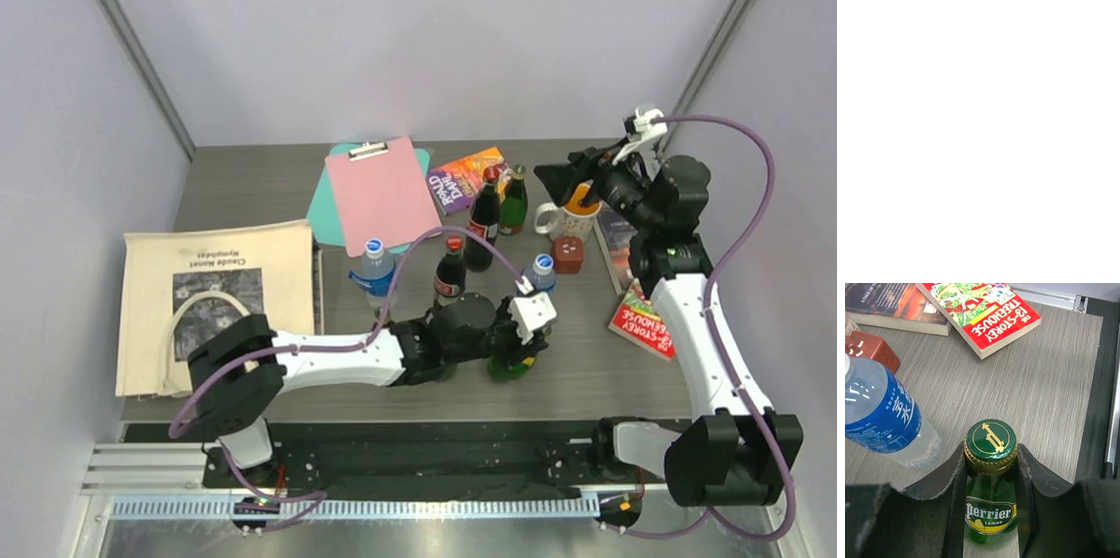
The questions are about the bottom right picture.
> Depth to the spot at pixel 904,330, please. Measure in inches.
roughly 16.1 inches
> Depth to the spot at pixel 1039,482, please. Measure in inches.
roughly 3.3 inches
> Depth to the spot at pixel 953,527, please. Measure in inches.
roughly 3.3 inches
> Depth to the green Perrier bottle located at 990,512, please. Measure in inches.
roughly 5.9 inches
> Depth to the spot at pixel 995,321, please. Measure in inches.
roughly 14.4 inches
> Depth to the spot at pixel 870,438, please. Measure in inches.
roughly 7.2 inches
